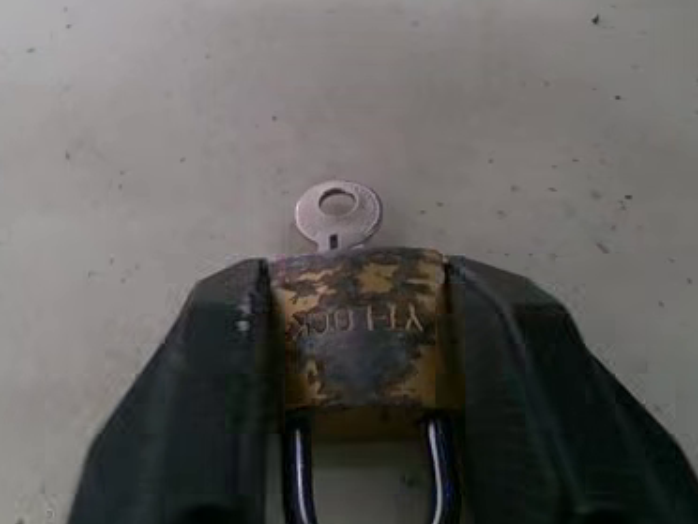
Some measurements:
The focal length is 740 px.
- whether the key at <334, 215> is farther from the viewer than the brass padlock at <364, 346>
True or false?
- True
